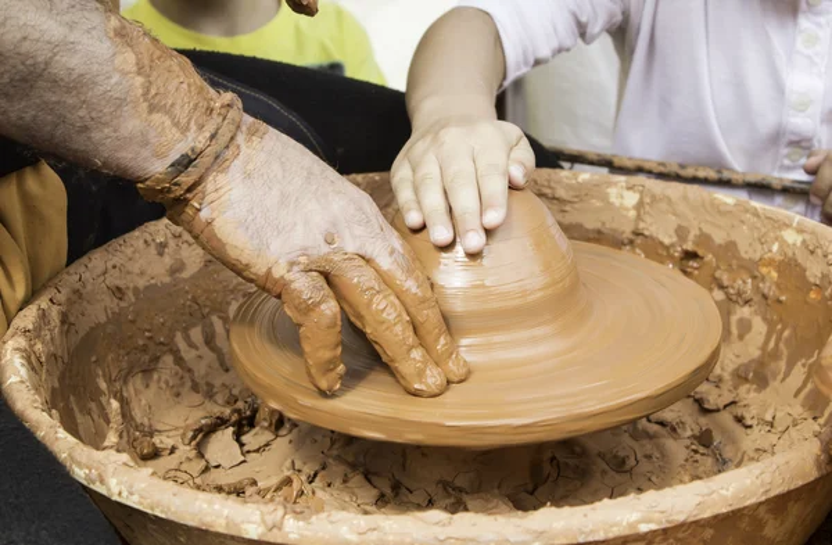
I'd like the distance from the camera to the spinning clay pot. Roughly is fine. Spell it out.
Eighty-four centimetres
I'd like the real length of the spinning clay pot, please. Roughly is fine. Spell it out.
Thirty-one centimetres
